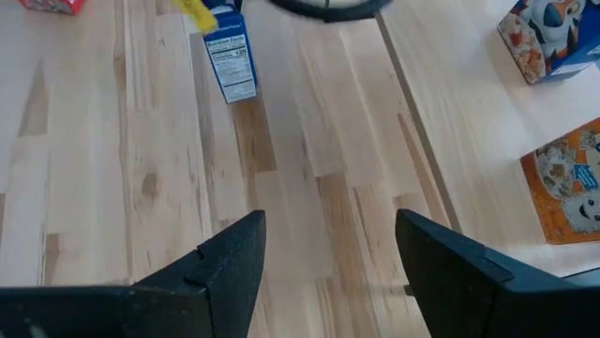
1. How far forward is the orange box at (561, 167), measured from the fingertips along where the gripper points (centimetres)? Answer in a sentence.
The approach depth from the fingertips to the orange box at (561, 167) is about 10.5 centimetres.
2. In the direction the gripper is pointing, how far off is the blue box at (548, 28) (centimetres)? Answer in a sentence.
Depth-wise, along the approach, the blue box at (548, 28) lies in front of the fingers by 17.9 centimetres.
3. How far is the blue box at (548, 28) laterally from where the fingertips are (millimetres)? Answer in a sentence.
The off-center distance of the blue box at (548, 28) from the gripper centerline is 190 millimetres right.
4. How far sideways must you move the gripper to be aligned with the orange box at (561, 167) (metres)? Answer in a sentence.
Lining my fingers up with the orange box at (561, 167) takes a sideways move of 0.170 metres right.
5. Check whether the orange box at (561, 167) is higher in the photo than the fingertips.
Yes.
